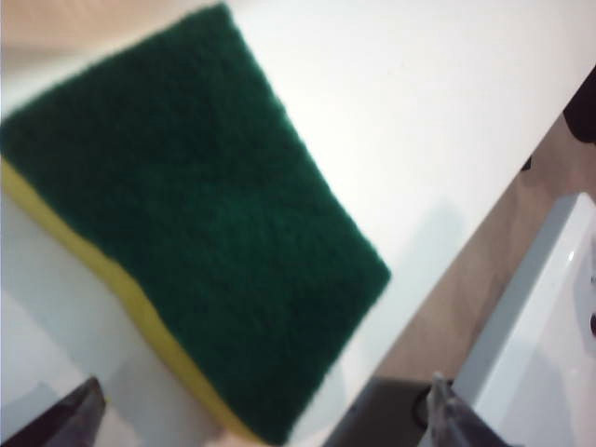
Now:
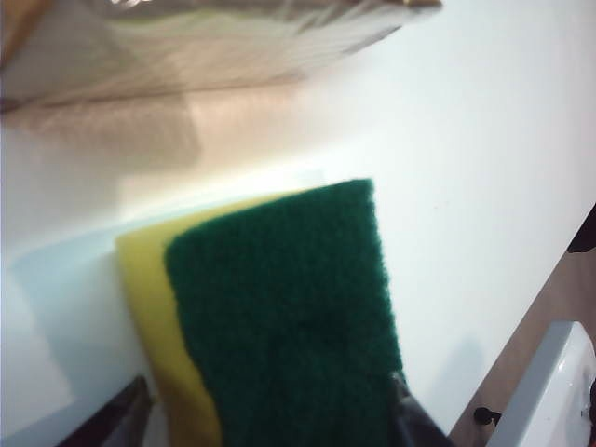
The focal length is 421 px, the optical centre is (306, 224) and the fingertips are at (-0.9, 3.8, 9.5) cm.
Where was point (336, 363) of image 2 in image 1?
[259, 203]
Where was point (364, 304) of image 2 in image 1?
[268, 140]
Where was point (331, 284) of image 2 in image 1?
[217, 128]
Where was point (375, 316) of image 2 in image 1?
[285, 147]
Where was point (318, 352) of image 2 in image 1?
[235, 198]
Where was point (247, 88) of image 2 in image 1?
out of view
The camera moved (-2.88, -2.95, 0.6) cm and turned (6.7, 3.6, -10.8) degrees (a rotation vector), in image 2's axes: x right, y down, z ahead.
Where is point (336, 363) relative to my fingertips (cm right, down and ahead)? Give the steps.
Match in image 1: (259, 203)
Lens distortion: small
With the camera's turn undone = (259, 203) rotated by (-6.7, -3.6, 10.8) degrees = (232, 241)
Parallax in y = 241 - 363 = -122 px
Pixels from centre = 241 - 224 = 17 px
Depth = (focal length * move down - pixels from centre * move ahead) / parallax = (421 * (-2.95) - 17 * 0.6) / (-122) = (-1241.95 - 10.2) / (-122) = -1252.15 / (-122) = 10.3 cm
Right of the camera = (x - centre x) * depth / focal length = (336 - 306) * 10.3 / 421 = 0.7 cm
Down from the camera = (y - centre y) * depth / focal length = (363 - 224) * 10.3 / 421 = 3.4 cm
Offset = (right, down, depth) - fingertips = (0.7, 3.4, 10.3) - (-0.9, 3.8, 9.5) = (1.6, -0.4, 0.8) cm
Between the fingers? maybe
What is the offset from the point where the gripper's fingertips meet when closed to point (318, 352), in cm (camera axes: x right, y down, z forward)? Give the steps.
Match in image 1: (235, 198)
Lens distortion: small
With the camera's turn undone = (235, 198) rotated by (-6.7, -3.6, 10.8) degrees = (209, 231)
Parallax in y = 231 - 352 = -121 px
Pixels from centre = 231 - 224 = 7 px
Depth = (focal length * move down - pixels from centre * move ahead) / parallax = (421 * (-2.95) - 7 * 0.6) / (-121) = (-1241.95 - 4.2) / (-121) = -1246.15 / (-121) = 10.3 cm
Right of the camera = (x - centre x) * depth / focal length = (318 - 306) * 10.3 / 421 = 0.3 cm
Down from the camera = (y - centre y) * depth / focal length = (352 - 224) * 10.3 / 421 = 3.1 cm
Offset = (right, down, depth) - fingertips = (0.3, 3.1, 10.3) - (-0.9, 3.8, 9.5) = (1.2, -0.7, 0.8) cm
Between the fingers? maybe
